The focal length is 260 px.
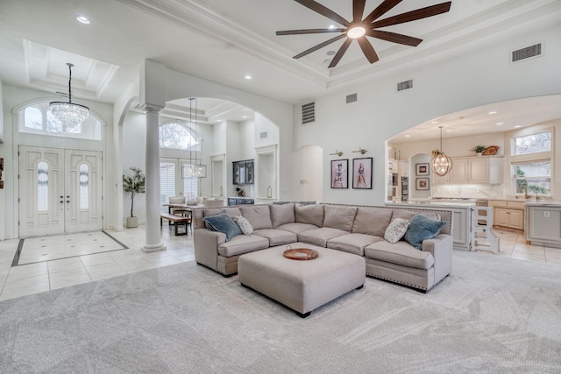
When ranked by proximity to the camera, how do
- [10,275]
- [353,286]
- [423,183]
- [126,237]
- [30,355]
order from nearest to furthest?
[30,355] < [353,286] < [10,275] < [126,237] < [423,183]

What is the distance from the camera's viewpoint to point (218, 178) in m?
10.7

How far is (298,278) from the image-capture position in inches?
103

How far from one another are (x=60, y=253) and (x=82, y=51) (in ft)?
12.5

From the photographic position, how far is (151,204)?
16.9 ft

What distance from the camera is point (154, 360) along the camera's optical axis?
1.98m

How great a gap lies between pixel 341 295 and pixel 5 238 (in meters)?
7.96

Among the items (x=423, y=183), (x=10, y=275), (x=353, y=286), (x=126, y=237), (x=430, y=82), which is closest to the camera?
(x=353, y=286)

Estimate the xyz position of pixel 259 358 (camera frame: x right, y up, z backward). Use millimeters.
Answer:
(-158, -1320, -2004)

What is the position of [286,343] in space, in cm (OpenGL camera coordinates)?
(5, -132, -220)

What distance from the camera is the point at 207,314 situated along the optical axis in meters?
2.68

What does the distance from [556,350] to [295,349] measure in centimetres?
209

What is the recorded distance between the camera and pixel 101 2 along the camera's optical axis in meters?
3.30

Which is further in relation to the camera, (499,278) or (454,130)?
(454,130)

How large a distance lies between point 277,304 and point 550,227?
20.2 feet

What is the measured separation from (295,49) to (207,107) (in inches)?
205

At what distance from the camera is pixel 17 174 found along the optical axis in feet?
21.1

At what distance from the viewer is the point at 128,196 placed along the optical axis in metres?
8.45

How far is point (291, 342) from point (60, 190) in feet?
25.6

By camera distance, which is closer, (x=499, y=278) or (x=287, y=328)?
(x=287, y=328)

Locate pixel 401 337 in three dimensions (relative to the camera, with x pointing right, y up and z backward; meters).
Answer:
(1.05, -1.32, -2.28)

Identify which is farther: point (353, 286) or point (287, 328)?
point (353, 286)

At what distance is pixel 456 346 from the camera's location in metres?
2.15
